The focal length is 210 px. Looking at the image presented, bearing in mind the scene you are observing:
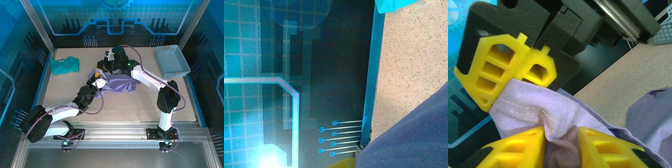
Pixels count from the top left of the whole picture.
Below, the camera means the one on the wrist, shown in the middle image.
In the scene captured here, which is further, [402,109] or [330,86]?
[330,86]

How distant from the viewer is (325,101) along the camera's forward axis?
62.5cm

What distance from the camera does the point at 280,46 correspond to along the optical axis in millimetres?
548

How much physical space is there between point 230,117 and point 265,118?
0.272 ft

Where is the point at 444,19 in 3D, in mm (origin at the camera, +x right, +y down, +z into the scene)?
(191, -113, 357)

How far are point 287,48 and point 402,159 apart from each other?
1.717 feet

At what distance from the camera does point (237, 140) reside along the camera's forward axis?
0.57m

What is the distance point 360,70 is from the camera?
0.64 m

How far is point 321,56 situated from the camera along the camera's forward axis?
58.9 centimetres

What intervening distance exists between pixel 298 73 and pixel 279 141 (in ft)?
0.66

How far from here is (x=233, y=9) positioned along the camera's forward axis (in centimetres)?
49.6

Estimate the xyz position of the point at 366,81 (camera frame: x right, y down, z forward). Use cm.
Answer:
(9.5, -0.7, 65.3)

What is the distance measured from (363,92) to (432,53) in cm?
30.4

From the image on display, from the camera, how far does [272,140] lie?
60.2 cm

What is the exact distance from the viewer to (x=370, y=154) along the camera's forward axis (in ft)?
0.24

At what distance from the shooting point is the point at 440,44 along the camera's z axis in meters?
0.37

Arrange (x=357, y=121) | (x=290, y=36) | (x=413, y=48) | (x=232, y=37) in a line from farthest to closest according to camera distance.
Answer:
(x=357, y=121) > (x=290, y=36) > (x=232, y=37) > (x=413, y=48)

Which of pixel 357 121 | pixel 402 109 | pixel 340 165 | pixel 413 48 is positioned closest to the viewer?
pixel 340 165

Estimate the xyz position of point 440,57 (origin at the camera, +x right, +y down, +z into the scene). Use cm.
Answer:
(18.8, -4.8, 36.6)

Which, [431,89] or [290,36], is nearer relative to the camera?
[431,89]

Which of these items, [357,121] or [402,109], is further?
[357,121]

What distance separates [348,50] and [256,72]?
251 mm

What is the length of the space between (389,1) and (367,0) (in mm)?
156
